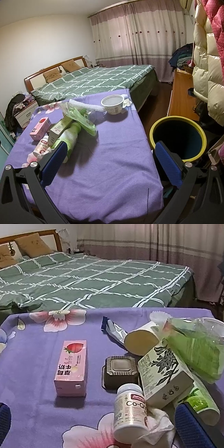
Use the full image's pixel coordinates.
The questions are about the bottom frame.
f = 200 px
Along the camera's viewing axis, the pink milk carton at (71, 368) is 35.0 centimetres out.
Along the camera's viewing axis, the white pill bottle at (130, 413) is 25.3 centimetres out.
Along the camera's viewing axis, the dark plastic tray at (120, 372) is 35.1 centimetres out.
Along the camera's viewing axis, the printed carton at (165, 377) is 27.6 centimetres out.
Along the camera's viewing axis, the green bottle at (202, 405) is 22.5 centimetres out.
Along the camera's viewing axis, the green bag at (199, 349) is 29.4 centimetres out.
